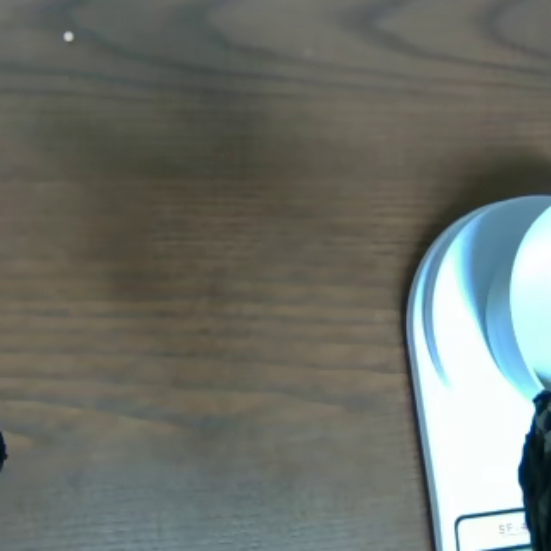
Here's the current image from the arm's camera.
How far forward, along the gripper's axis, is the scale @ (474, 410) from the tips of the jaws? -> The axial distance from the jaws to the scale @ (474, 410) is 14.4 cm.
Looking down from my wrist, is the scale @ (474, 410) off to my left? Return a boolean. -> false
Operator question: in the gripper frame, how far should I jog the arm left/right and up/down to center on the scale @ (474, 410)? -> The in-plane displacement from the gripper axis to the scale @ (474, 410) amounts to 10.5 cm to the right and 12.8 cm down.
